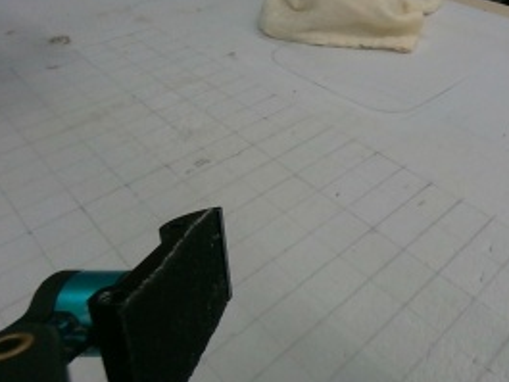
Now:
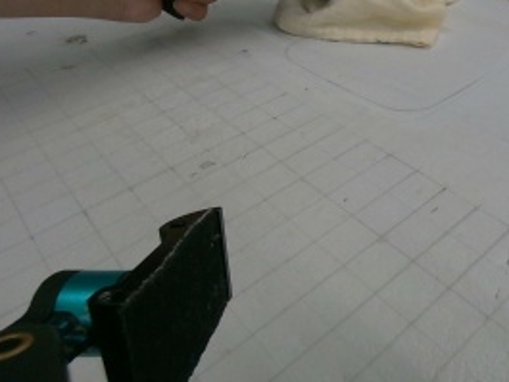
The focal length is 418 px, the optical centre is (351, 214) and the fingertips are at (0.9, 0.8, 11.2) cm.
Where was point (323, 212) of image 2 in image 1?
[317, 205]
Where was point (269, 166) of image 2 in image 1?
[263, 163]
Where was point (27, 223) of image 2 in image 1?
[24, 219]
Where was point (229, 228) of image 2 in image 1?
[227, 223]
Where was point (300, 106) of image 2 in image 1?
[289, 107]
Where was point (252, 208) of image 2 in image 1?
[248, 203]
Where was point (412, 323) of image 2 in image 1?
[405, 304]
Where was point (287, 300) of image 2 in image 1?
[286, 286]
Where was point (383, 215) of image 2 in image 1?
[373, 208]
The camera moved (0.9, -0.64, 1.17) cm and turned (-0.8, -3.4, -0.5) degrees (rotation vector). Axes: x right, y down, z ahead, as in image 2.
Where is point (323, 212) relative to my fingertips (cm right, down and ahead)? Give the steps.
Same point in image 1: (317, 205)
Lens distortion: small
Corrected for the turn = (317, 205) rotated by (0.8, 3.4, 0.5) degrees = (342, 199)
Shift in x = 342 − 323 = 19 px
Pixels from centre = 342 − 351 = -9 px
Depth = (focal length × move right − pixels from centre × move ahead) ÷ shift = (418 × 0.9 − (-9) × 1.17) ÷ 19 = (376.2 − (-10.53)) ÷ 19 = 386.73 ÷ 19 = 20.4 cm
Right of the camera = (x − centre x) × depth ÷ focal length = (323 − 351) × 20.4 ÷ 418 = -1.4 cm
Down from the camera = (y − centre y) × depth ÷ focal length = (212 − 214) × 20.4 ÷ 418 = -0.1 cm
Offset = (right, down, depth) − fingertips = (-1.4, -0.1, 20.4) − (0.9, 0.8, 11.2) = (-2.3, -0.9, 9.2) cm
Would the fingertips close on that exact spot? no
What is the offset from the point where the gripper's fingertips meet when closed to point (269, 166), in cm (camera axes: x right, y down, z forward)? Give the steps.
Same point in image 1: (263, 163)
Lens distortion: small
Corrected for the turn = (263, 163) rotated by (0.8, 3.4, 0.5) degrees = (289, 157)
Shift in x = 289 − 269 = 20 px
Pixels from centre = 289 − 351 = -62 px
Depth = (focal length × move right − pixels from centre × move ahead) ÷ shift = (418 × 0.9 − (-62) × 1.17) ÷ 20 = (376.2 − (-72.54)) ÷ 20 = 448.74 ÷ 20 = 22.4 cm
Right of the camera = (x − centre x) × depth ÷ focal length = (269 − 351) × 22.4 ÷ 418 = -4.4 cm
Down from the camera = (y − centre y) × depth ÷ focal length = (166 − 214) × 22.4 ÷ 418 = -2.6 cm
Offset = (right, down, depth) − fingertips = (-4.4, -2.6, 22.4) − (0.9, 0.8, 11.2) = (-5.3, -3.4, 11.2) cm
Would the fingertips close on that exact spot? no
